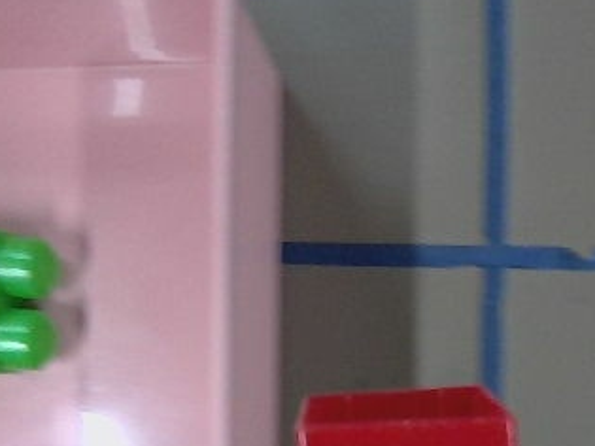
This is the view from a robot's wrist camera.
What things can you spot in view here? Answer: A pink container, shiny green rounded objects, a red object and blue lines on a grey surface.
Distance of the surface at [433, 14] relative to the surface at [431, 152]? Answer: ~6.0 centimeters
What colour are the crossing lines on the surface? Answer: Blue
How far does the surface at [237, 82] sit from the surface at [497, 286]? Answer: ~14.1 centimeters
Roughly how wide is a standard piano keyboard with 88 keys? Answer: About 1.2 metres
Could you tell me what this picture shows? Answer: It's a close view from above of a pink container with shiny green objects inside, next to a red object on a grey surface marked with blue tape-like lines.
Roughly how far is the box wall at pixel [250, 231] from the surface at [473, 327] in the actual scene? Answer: ~10.7 centimeters
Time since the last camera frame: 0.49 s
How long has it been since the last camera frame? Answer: It has been 0.49 s since the last camera frame.
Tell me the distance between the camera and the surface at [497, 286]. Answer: ~36.7 centimeters
